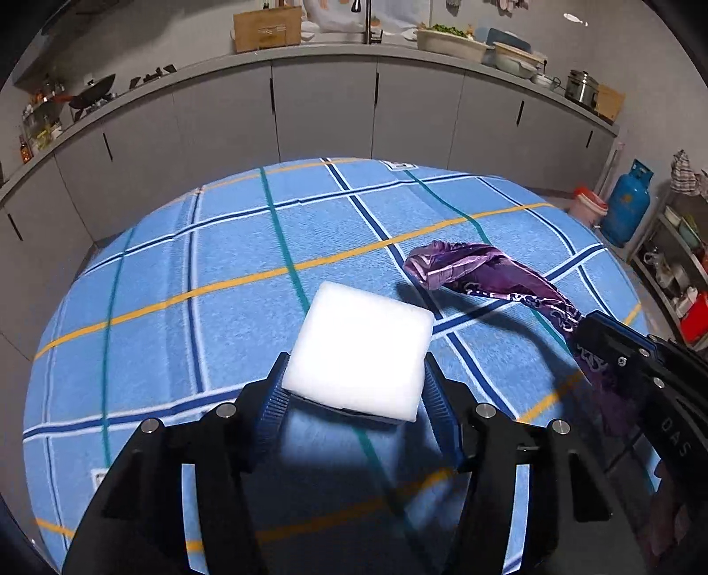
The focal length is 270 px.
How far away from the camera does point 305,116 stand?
95.8 cm

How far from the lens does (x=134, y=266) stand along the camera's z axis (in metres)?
0.183

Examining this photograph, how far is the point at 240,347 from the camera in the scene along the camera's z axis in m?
0.151

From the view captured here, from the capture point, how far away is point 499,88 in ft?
3.064

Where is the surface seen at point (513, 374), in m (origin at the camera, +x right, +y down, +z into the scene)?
(0.098, 0.052, 0.143)

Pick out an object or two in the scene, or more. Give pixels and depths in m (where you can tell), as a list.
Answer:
- blue gas cylinder [625,201]
- white foam block [360,350]: 0.109 m

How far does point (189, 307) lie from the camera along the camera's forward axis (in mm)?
164

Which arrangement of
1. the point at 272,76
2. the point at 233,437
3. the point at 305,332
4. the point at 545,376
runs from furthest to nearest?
the point at 272,76 → the point at 545,376 → the point at 305,332 → the point at 233,437

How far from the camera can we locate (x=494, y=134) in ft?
3.761

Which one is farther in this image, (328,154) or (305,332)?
(328,154)

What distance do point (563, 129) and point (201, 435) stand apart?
2037 millimetres

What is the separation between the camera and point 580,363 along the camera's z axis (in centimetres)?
11.7

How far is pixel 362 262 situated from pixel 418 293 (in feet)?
0.152

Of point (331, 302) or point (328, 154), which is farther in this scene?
point (328, 154)

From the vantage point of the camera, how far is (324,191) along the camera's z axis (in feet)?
0.842

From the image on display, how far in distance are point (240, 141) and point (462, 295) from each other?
1162mm

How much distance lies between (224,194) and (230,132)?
96.2 centimetres

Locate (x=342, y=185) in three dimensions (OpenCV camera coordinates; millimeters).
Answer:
(-12, -108, 265)
